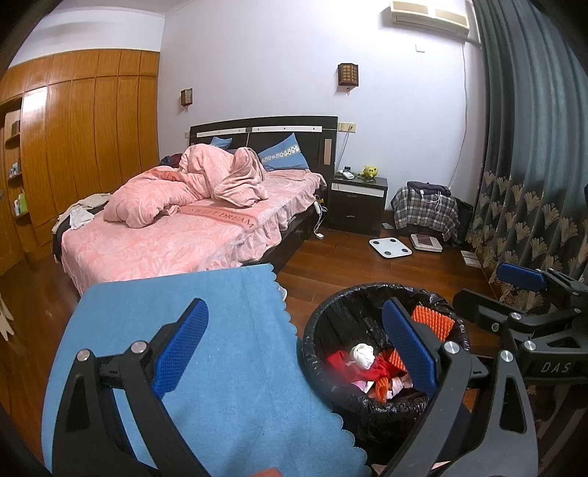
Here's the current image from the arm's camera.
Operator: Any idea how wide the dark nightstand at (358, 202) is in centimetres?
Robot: 50.0 cm.
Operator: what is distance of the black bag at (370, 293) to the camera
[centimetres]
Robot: 51.2 cm.
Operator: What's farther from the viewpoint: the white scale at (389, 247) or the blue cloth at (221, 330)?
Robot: The white scale.
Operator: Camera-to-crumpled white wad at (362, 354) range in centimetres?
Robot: 40.2 cm.
